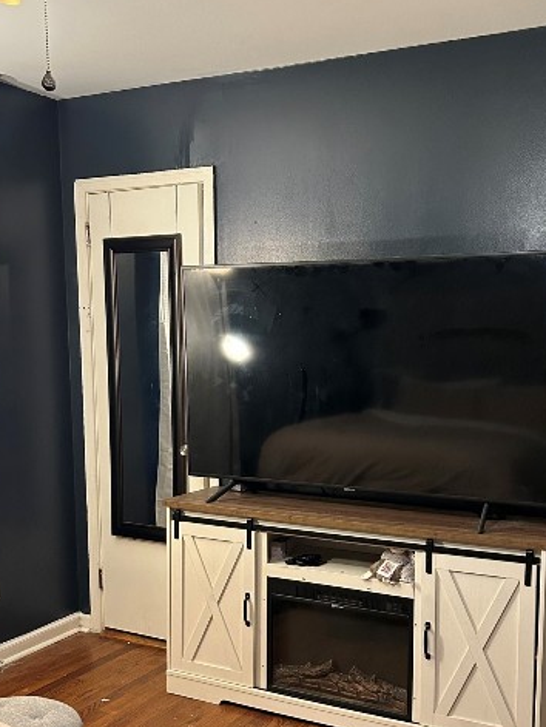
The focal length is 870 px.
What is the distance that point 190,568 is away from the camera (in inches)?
137

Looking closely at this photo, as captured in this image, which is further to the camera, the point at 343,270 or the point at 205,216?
the point at 205,216

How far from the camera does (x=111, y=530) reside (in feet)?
13.8

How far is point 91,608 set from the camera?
4.29 m

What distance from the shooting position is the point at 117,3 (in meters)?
2.99

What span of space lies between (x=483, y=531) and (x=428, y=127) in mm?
1562

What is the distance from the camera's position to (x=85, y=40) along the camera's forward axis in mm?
3366

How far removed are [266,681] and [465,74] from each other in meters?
2.44

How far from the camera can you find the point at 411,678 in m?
3.03

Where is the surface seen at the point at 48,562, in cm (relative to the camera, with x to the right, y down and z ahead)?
(-109, 97, 418)

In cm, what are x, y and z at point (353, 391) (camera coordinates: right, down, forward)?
(31, 11, 328)

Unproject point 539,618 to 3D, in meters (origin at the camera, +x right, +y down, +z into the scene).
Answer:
(0.88, 0.84, 2.79)

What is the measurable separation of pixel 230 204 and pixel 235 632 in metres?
1.83

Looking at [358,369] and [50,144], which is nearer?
[358,369]

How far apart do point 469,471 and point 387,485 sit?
1.06ft

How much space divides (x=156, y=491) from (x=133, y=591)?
53 cm

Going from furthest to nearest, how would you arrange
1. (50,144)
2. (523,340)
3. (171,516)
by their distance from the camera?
(50,144) → (171,516) → (523,340)

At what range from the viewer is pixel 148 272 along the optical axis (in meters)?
4.09

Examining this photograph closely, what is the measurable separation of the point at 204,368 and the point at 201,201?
809mm

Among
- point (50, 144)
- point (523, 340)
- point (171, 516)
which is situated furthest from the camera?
point (50, 144)

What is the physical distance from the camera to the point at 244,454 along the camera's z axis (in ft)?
11.6

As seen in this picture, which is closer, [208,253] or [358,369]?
[358,369]

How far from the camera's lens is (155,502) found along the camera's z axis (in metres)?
4.11
